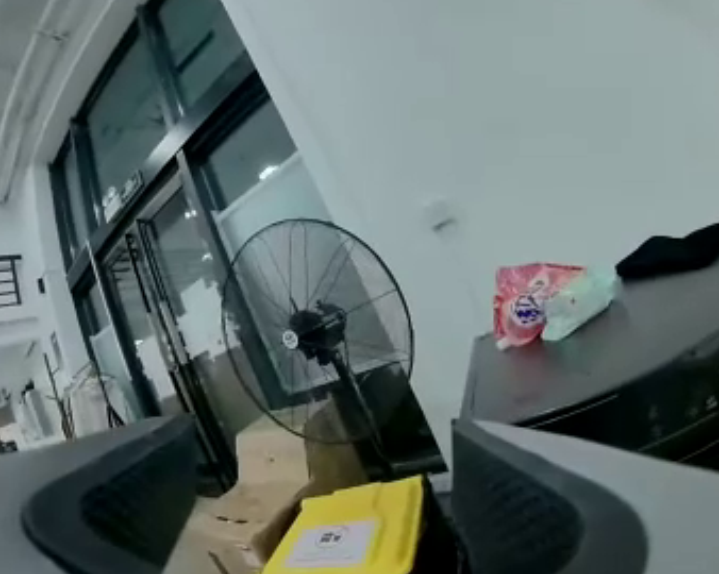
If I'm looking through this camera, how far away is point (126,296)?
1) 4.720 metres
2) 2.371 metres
2
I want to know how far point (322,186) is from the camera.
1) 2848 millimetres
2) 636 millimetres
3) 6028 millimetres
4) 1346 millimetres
4
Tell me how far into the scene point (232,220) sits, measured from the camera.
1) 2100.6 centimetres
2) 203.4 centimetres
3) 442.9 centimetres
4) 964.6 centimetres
2
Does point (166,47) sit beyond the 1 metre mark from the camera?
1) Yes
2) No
1
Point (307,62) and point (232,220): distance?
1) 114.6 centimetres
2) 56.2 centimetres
1
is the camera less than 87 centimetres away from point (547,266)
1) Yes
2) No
1
